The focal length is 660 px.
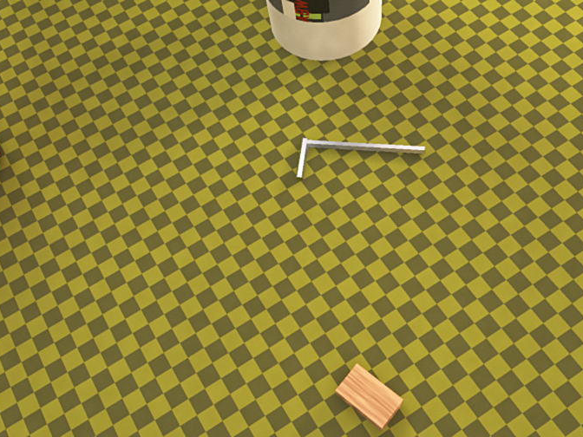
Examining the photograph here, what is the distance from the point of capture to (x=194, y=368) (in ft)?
1.312

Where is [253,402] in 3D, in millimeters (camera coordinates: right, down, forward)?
(-22, 108, 387)

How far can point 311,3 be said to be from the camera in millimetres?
451

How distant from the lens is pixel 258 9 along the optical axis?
53.3 cm

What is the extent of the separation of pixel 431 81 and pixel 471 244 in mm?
134

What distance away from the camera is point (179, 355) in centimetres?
40.5

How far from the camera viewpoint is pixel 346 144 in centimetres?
45.8

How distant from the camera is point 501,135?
45.3 cm

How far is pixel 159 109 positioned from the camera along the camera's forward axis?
0.496 meters

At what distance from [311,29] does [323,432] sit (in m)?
0.277

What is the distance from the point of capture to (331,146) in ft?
1.507

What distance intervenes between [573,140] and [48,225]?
1.204 ft

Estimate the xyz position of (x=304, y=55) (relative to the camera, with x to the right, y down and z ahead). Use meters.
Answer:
(0.010, -0.124, 0.502)

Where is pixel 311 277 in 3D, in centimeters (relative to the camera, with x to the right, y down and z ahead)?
(1.3, 3.8, 41.9)

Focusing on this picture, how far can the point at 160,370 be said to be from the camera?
0.402 meters
